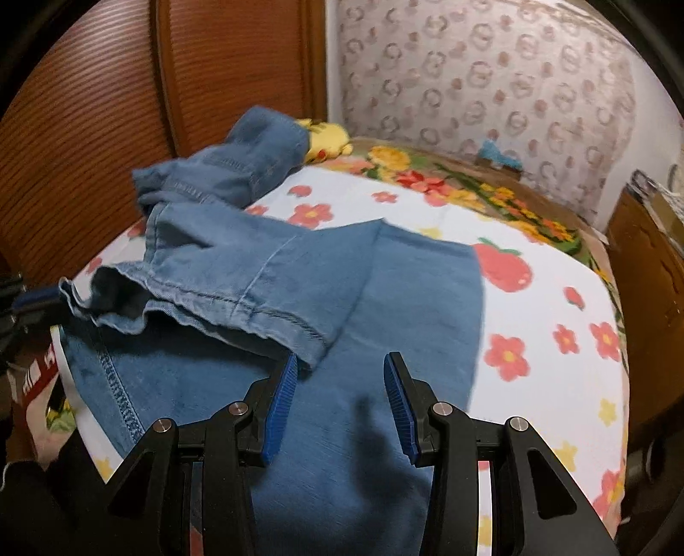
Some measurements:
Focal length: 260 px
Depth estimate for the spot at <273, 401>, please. 80 millimeters.
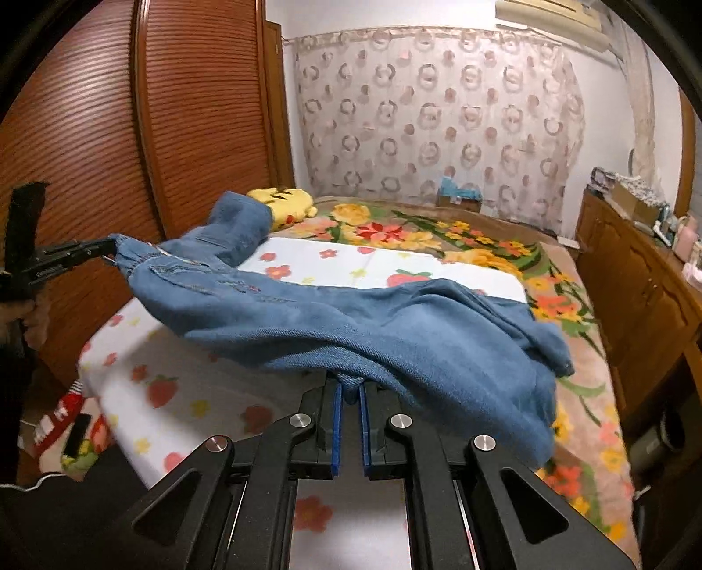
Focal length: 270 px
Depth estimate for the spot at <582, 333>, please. 591 millimeters.
